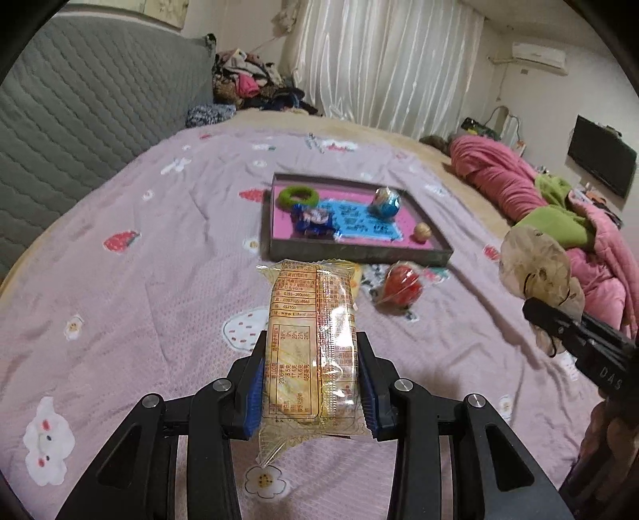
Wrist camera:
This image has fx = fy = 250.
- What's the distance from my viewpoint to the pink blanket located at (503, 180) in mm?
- 701 mm.
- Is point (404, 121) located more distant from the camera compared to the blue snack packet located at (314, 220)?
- Yes.
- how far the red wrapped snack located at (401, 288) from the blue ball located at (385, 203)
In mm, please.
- 230 mm.
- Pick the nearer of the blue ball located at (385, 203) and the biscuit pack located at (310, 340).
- The biscuit pack.
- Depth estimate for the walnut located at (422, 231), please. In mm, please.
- 409 mm.
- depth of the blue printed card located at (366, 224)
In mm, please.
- 435 mm.
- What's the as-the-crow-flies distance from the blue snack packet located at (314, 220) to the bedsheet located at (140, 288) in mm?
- 260 mm.
